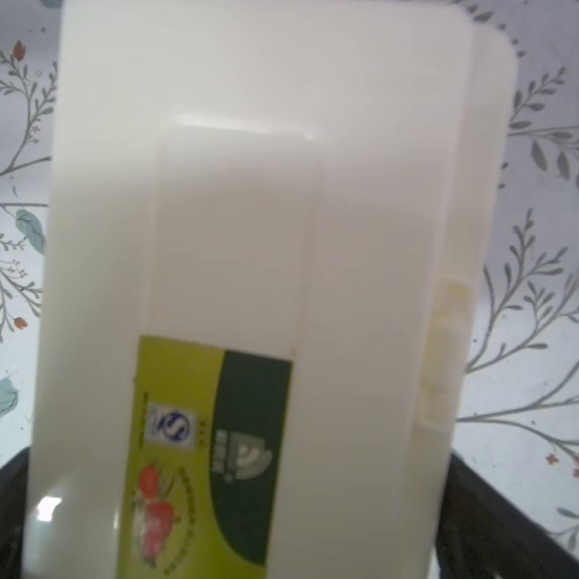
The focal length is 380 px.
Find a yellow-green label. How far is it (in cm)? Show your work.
Position in the image: (211, 397)
Endpoints: (126, 468), (275, 485)
Size in the image = sqrt((275 - 126)**2 + (485 - 468)**2) = 150 px
Actual size ~ 3.3 cm
Depth = focal length * actual size / size in the image = 380 * 3.3 / 150 = 8.4 cm
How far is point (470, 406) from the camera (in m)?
0.151
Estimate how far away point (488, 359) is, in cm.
14.9
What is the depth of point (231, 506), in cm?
8.4
